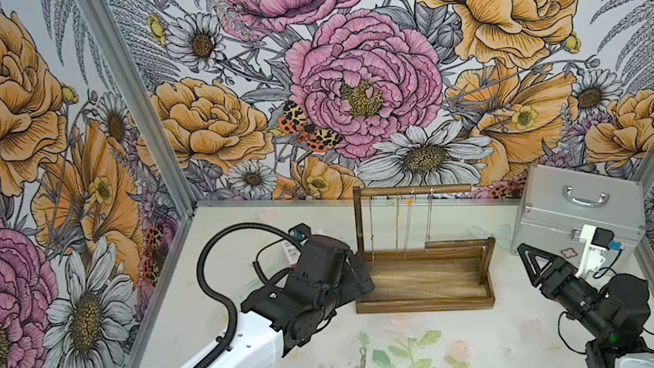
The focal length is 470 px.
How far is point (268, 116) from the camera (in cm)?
107.4
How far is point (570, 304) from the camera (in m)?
0.762
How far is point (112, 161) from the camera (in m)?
0.953
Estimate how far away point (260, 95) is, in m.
1.032
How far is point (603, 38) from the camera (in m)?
0.940
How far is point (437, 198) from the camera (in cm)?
128.6
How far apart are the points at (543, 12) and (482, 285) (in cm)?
57.4
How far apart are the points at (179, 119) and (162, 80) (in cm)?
10.0
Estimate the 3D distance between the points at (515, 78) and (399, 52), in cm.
25.7
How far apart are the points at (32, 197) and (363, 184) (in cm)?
70.6
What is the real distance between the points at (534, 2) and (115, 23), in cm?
81.0
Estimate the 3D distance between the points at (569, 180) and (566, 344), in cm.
44.2
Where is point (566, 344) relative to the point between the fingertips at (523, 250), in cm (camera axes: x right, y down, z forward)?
5.4, 15.6, -6.5
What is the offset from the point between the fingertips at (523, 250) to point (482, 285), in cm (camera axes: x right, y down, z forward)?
-3.3, 8.4, 22.0
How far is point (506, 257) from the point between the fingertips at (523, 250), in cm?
29.1
